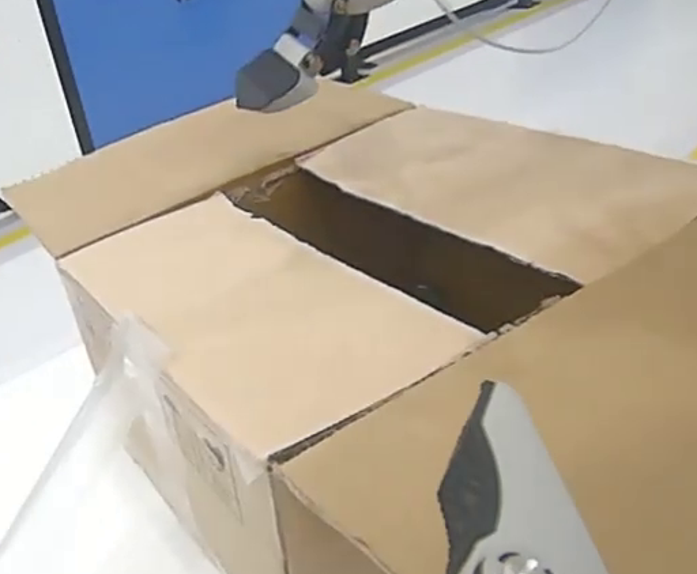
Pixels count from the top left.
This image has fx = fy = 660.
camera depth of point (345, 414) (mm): 252
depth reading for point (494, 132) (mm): 479
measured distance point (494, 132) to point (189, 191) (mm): 202
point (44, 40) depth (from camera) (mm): 2284
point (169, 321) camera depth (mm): 310
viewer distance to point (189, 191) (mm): 445
